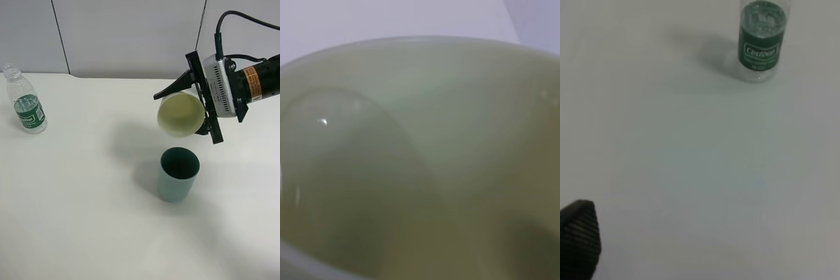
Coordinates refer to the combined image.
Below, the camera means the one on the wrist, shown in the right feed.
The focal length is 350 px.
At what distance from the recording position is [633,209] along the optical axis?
1.211ft

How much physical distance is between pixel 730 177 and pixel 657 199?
81 millimetres

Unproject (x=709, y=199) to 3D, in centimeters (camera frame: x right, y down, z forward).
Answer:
(1.0, 6.3, 37.5)

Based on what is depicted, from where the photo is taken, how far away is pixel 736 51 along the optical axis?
486mm

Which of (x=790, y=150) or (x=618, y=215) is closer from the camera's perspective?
(x=618, y=215)

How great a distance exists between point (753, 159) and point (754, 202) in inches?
2.05

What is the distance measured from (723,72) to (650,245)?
23.8cm

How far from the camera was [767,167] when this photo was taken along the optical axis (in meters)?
0.394

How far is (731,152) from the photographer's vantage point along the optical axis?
40.6 cm

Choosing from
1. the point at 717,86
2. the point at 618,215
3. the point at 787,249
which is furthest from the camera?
the point at 717,86

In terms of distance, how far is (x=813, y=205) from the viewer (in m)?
0.367

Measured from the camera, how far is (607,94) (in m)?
0.453

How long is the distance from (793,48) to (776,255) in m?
0.283

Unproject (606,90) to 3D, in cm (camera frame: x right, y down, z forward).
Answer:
(-11.8, -6.2, 45.6)

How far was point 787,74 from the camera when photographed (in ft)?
1.515

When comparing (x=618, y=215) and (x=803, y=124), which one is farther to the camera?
(x=803, y=124)

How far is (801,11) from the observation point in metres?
0.523

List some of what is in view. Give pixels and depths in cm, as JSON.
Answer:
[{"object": "bottle", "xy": [763, 40], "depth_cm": 39.7}]
